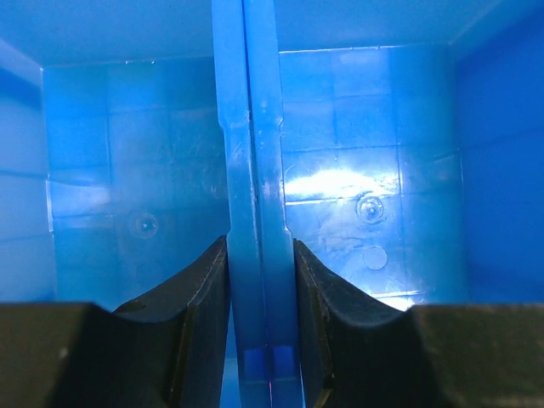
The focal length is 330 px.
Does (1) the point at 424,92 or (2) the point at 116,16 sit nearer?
(2) the point at 116,16

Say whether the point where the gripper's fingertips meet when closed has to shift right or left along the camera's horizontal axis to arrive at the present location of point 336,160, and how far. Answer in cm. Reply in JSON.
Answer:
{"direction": "right", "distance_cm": 4.8}

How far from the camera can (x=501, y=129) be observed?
188mm

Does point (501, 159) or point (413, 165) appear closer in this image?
point (501, 159)

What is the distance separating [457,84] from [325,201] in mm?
116

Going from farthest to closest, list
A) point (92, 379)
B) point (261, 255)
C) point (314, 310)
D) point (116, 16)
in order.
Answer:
1. point (116, 16)
2. point (261, 255)
3. point (314, 310)
4. point (92, 379)

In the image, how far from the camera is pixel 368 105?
0.725 feet

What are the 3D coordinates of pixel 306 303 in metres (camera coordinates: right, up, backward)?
(0.012, -0.027, -0.096)

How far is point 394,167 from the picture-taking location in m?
0.221

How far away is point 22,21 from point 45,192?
0.322 feet

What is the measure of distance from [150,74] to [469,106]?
207 millimetres

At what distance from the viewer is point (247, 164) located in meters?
0.116

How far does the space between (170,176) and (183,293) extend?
0.482 feet

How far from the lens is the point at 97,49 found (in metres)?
0.202

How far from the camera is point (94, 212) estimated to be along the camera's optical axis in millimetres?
217

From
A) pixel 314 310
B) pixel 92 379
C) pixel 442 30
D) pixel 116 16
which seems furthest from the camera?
pixel 442 30

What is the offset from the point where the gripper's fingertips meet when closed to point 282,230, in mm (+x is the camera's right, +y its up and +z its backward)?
(7, 10, 32)

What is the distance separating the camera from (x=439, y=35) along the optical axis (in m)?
0.210

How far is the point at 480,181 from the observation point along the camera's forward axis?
0.204 m

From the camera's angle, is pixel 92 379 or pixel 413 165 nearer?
pixel 92 379

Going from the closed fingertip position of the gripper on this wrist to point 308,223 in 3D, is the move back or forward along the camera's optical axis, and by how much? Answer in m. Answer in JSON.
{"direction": "forward", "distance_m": 0.070}

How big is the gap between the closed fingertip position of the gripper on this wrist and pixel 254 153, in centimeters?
4.8

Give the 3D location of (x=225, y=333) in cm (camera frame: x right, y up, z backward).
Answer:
(-1.4, -4.5, -11.9)

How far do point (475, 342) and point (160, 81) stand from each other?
22.7 cm

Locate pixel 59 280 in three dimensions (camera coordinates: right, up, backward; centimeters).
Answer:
(-13.6, -4.9, -21.8)

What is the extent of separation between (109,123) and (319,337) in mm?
202

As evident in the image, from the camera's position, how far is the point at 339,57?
0.720 ft
